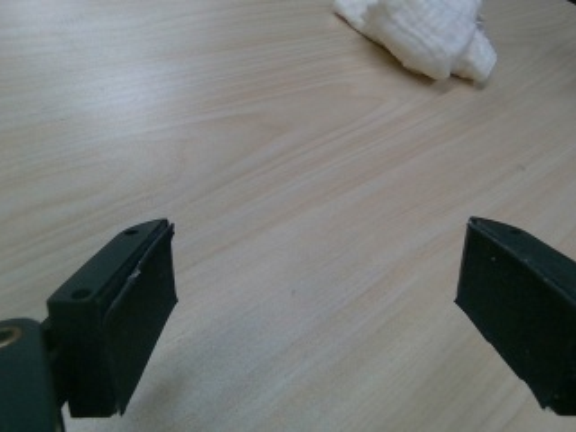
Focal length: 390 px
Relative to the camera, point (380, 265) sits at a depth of 0.172m.
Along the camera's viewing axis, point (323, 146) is 0.212m out.
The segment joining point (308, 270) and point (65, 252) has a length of 0.094m.
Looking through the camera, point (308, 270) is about 0.162m away.
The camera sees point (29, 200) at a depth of 0.153m.
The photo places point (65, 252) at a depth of 0.143m.
